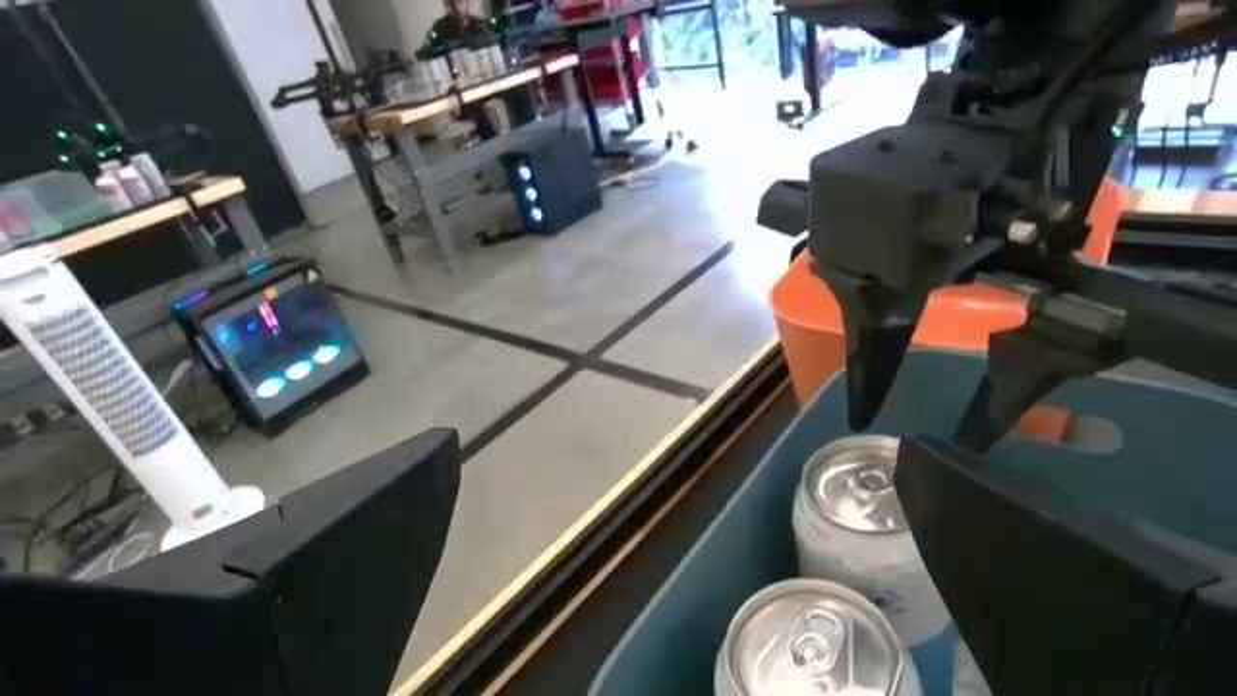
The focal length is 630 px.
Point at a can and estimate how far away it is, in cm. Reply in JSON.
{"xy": [808, 644], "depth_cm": 20.1}
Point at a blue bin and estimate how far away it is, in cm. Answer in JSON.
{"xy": [1174, 424], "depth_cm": 27.1}
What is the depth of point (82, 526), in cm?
213.3
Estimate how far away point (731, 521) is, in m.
0.261
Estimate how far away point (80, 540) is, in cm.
206.7
